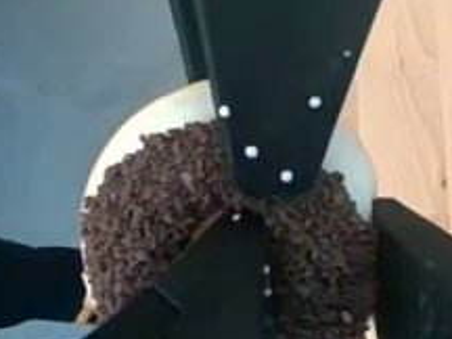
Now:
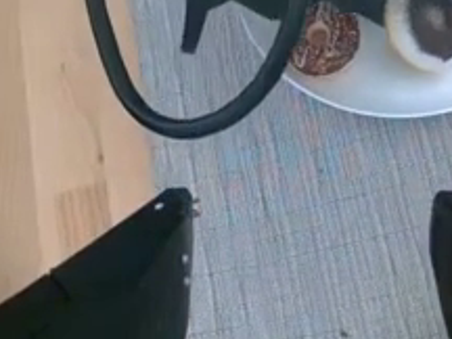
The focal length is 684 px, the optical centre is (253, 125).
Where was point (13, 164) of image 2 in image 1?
hidden
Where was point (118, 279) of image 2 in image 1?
on the gripper
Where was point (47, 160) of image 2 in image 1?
[378, 175]
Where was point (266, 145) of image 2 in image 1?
out of view
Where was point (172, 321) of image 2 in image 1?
on the gripper
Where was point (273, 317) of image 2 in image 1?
out of view
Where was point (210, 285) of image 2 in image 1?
out of view
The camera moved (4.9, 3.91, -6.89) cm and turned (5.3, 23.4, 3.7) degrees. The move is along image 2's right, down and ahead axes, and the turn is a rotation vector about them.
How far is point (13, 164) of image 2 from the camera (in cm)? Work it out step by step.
Match in image 1: hidden, so can't triangulate
Estimated depth ≈ 42.9 cm
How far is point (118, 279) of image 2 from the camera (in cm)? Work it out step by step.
Match in image 1: it moves with the camera, so can't triangulate
Estimated depth ≈ 7.6 cm
